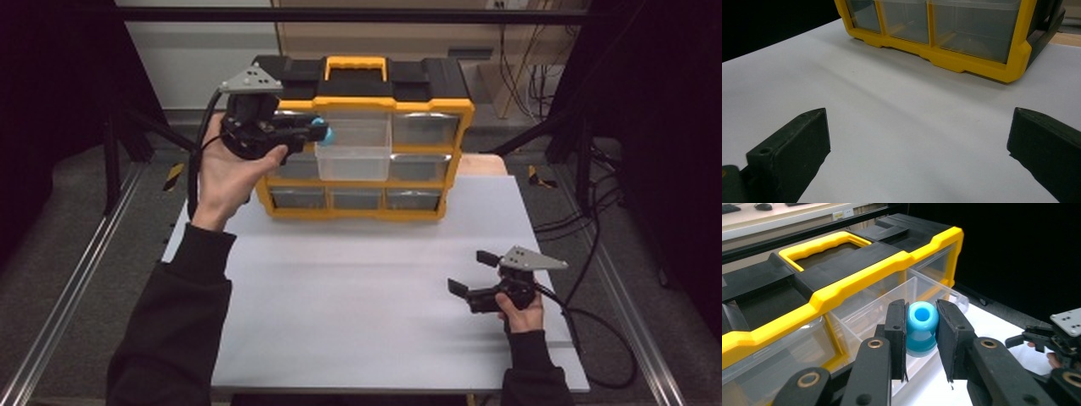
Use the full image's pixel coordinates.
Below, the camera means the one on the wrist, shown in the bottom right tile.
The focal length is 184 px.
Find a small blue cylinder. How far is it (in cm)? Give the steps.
Position in the image: (922, 327)
Endpoints: (921, 357), (923, 301)
Apparent size = sqrt((923 - 921)**2 + (357 - 301)**2) = 56 px
Physical size ~ 3.1 cm
Depth = focal length * physical size / apparent size = 184 * 3.1 / 56 = 10.2 cm
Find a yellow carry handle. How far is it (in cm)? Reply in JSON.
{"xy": [823, 244], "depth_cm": 28.2}
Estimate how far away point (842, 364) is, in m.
0.247
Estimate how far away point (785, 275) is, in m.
0.206
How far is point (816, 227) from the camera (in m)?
0.828
